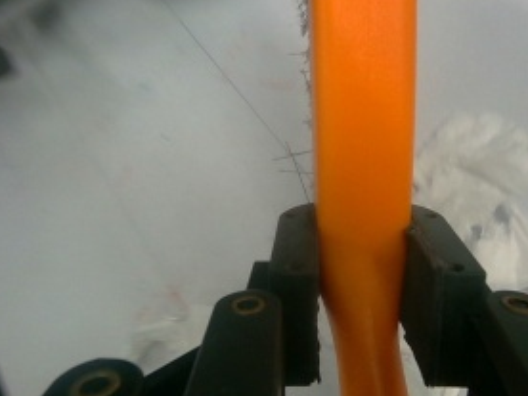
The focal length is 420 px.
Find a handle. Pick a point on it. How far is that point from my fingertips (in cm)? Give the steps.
Where the fingertips would meet: at (353, 240), depth: about 11.2 cm
Handle: at (362, 176), depth: about 8.8 cm
Forward = object depth - fingertip depth = 8.8 - 11.2 = -2.4 cm
Right of the fingertips: about 0.0 cm
Down from the fingertips: about -1.5 cm
Distance = sqrt(forward^2 + right^2 + down^2) = sqrt((-2.4)^2 + 0.0^2 + (-1.5)^2) = 2.8 cm
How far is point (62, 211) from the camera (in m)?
0.242
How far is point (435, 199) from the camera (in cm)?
19.9
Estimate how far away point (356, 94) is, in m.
0.084
